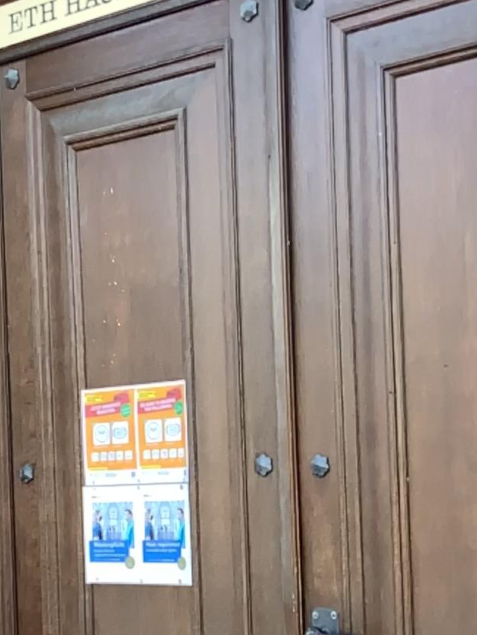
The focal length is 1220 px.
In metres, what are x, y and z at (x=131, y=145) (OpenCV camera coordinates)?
(-0.32, -0.51, 3.78)

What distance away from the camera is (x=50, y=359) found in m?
3.92

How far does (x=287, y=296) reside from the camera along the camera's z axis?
3392mm

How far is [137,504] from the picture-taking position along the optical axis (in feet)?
12.0

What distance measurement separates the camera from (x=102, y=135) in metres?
3.86

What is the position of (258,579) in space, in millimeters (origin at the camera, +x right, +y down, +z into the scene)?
(55, 733, 3380)

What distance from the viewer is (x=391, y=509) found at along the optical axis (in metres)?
3.13

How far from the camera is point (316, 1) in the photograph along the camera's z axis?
3415mm

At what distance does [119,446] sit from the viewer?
12.2ft

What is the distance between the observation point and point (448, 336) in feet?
10.1

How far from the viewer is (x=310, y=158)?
338 cm
